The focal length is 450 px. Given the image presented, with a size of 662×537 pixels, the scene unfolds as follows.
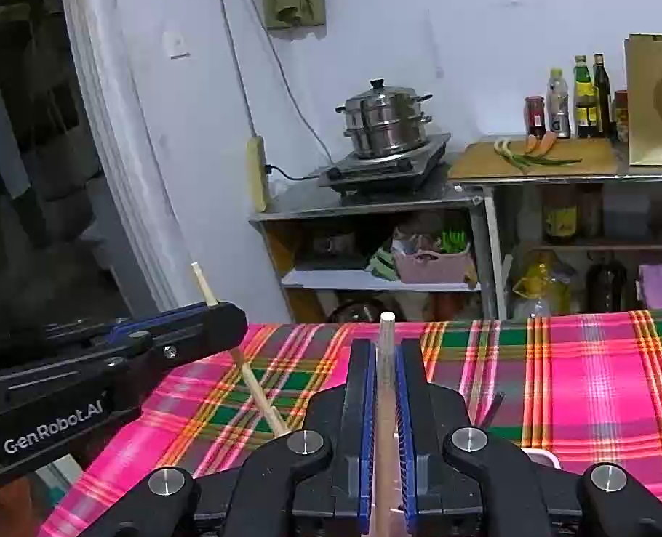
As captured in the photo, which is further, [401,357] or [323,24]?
[323,24]

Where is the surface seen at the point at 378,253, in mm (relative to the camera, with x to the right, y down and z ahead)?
(147, -45, 1379)

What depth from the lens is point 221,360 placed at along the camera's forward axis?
0.669m

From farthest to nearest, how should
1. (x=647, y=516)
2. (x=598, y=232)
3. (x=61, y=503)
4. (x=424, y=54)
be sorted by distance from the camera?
1. (x=424, y=54)
2. (x=598, y=232)
3. (x=61, y=503)
4. (x=647, y=516)

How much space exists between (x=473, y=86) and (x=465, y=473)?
1497mm

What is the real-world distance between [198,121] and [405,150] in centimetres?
61.2

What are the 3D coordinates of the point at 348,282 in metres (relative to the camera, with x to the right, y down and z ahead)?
(0.054, 0.044, 1.429)

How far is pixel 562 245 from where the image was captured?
1.299m

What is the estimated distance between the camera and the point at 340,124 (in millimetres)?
1652

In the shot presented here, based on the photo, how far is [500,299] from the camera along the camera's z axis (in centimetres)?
120.5

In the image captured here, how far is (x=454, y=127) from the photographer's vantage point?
1451 millimetres

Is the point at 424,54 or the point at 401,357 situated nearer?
the point at 401,357

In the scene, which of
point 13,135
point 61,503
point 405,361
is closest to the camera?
point 405,361

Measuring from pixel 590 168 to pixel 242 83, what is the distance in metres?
1.061

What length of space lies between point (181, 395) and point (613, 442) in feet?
1.814

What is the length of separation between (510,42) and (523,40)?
0.147 ft

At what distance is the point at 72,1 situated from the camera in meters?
0.963

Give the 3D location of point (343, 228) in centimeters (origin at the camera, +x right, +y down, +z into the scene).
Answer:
(4.2, -13.2, 148.4)

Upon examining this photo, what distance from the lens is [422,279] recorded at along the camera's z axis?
1.268 metres

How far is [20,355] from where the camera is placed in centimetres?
14.4

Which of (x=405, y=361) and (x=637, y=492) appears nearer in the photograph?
(x=637, y=492)

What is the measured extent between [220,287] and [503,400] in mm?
1034

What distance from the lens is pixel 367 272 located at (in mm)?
1423
